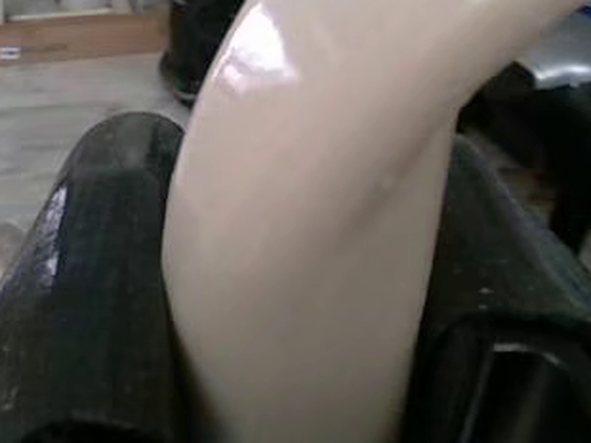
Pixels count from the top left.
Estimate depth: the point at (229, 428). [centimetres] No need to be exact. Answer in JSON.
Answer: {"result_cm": 6}
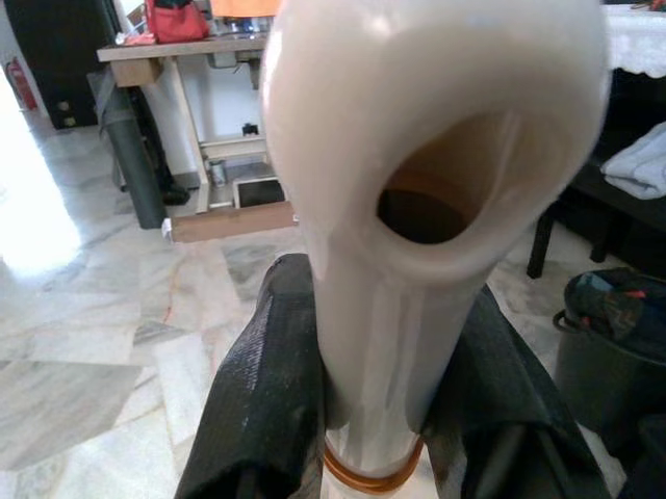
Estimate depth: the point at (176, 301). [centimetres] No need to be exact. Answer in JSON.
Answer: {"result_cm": 136}
